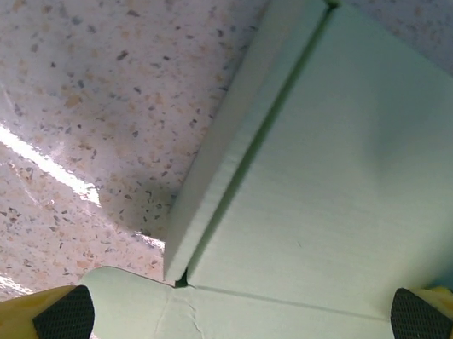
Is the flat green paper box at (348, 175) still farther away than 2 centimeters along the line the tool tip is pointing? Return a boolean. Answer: true
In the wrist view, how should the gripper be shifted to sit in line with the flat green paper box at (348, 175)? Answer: 3.7 centimeters right, 2.2 centimeters up
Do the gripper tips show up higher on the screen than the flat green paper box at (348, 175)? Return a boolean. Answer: false
